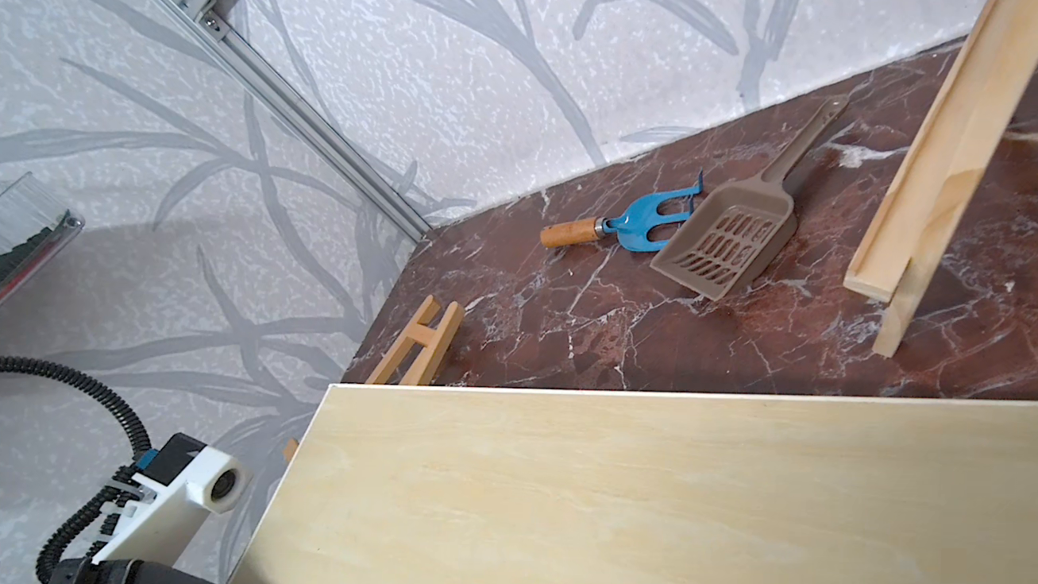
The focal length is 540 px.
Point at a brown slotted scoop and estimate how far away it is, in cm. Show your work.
Pixel: (730, 239)
Edge pixels: (688, 287), (843, 109)
Size in the image = sqrt((843 - 688)^2 + (287 - 109)^2) = 236 px
Actual size ≈ 18.5 cm
Depth = focal length * actual size / size in the image = 540 * 18.5 / 236 = 42.3 cm
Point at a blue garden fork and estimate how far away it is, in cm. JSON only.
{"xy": [639, 219], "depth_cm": 53.1}
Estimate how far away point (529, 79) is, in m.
0.631
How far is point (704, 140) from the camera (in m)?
0.556
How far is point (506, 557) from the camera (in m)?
0.279
